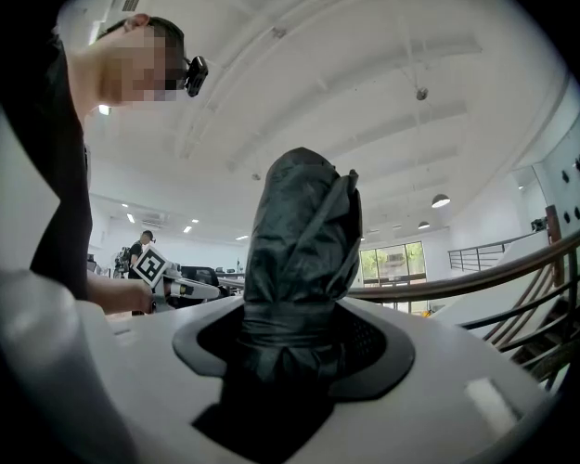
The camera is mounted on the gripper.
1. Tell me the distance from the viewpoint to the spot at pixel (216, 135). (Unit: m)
2.33 m
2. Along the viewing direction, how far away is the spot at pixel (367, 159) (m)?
3.13 m
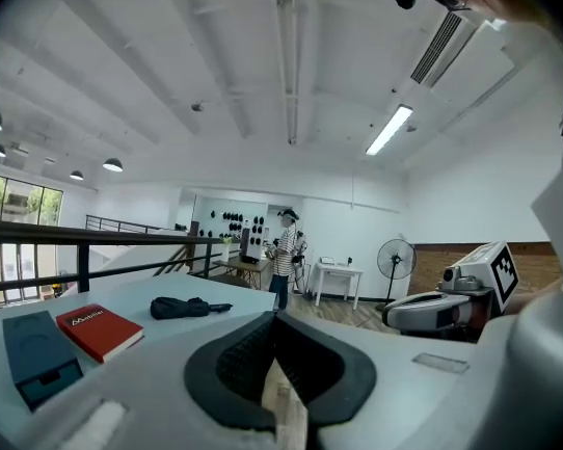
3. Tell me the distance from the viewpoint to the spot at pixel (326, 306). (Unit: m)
2.72 m
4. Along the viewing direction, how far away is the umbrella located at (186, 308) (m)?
0.50 m
